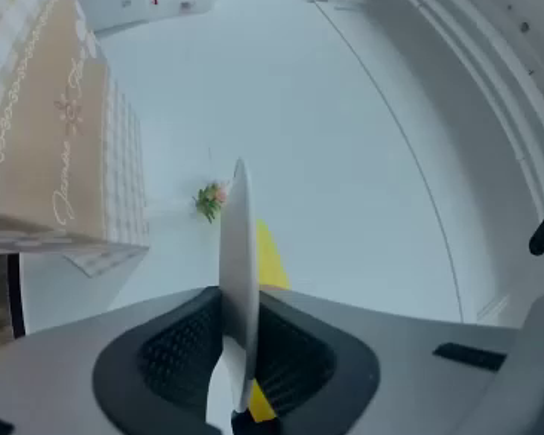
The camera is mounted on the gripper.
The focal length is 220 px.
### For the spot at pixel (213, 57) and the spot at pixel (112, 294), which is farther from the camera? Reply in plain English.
The spot at pixel (213, 57) is the more distant one.

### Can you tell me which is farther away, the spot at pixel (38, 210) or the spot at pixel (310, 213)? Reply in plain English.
Looks like the spot at pixel (310, 213).

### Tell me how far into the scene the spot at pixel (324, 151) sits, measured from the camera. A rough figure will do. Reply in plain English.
The spot at pixel (324, 151) sits about 1070 mm away.

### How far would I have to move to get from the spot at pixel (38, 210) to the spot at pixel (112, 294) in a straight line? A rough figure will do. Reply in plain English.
That's roughly 654 mm.

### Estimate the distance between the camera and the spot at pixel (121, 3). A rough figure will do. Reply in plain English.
Roughly 806 mm.

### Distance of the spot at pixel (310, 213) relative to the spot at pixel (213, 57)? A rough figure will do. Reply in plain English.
It's about 1017 mm.

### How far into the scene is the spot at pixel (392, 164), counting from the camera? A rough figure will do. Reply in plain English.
1146 mm from the camera.

